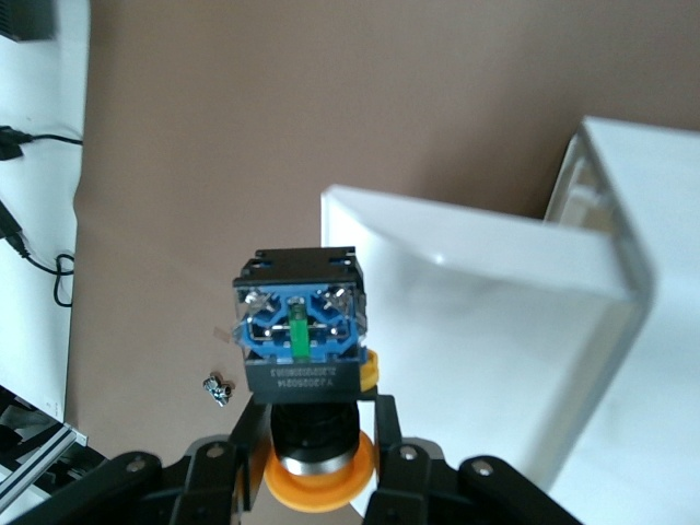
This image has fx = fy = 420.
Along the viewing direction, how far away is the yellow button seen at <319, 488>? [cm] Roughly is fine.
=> 13
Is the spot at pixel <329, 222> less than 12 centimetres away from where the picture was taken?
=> No
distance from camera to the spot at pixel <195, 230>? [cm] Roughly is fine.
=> 59
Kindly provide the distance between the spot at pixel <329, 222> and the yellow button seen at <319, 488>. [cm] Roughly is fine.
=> 15
